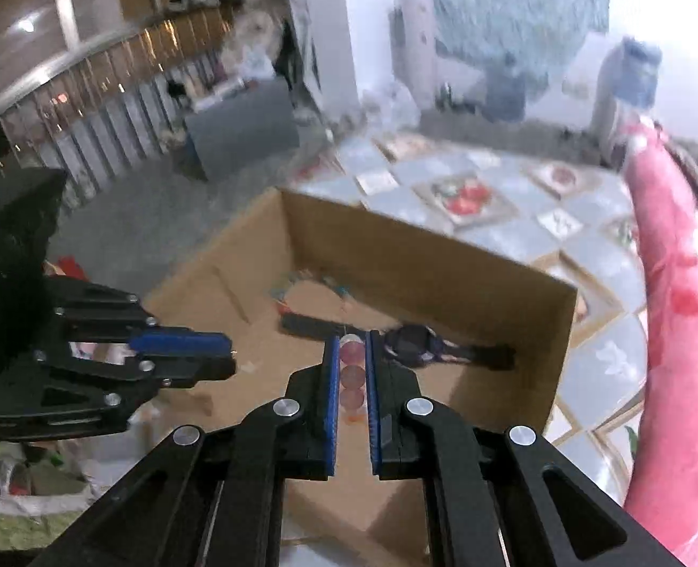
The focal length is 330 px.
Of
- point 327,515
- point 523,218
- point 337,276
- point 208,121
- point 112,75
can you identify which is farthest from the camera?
point 112,75

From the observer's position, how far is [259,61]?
1422mm

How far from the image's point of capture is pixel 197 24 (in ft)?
5.681

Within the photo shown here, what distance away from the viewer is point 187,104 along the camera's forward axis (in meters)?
1.373

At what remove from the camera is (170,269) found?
1.168 metres

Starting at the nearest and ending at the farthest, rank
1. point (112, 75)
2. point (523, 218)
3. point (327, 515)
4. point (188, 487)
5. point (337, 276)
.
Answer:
1. point (188, 487)
2. point (327, 515)
3. point (337, 276)
4. point (523, 218)
5. point (112, 75)

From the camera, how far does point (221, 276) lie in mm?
312

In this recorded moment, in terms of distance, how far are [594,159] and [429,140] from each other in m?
1.488

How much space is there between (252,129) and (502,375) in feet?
5.318

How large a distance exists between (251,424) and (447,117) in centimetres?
209.8

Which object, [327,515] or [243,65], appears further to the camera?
[243,65]

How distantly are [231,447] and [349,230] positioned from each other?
254 mm

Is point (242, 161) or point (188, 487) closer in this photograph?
point (188, 487)

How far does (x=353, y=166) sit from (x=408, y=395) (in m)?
0.528

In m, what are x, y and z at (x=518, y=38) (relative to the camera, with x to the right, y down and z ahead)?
(0.978, -1.403, 1.314)

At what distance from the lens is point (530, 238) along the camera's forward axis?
0.383 meters

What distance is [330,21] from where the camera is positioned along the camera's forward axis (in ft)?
4.541

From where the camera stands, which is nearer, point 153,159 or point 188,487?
point 188,487

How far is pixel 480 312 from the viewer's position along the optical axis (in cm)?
26.9

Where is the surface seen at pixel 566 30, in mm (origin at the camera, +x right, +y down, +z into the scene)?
(1206, -1383, 1100)

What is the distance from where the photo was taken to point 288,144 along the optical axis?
165.9 centimetres

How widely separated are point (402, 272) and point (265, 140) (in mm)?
1553

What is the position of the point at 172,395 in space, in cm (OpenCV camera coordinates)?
(-19.1, 12.4, 30.5)
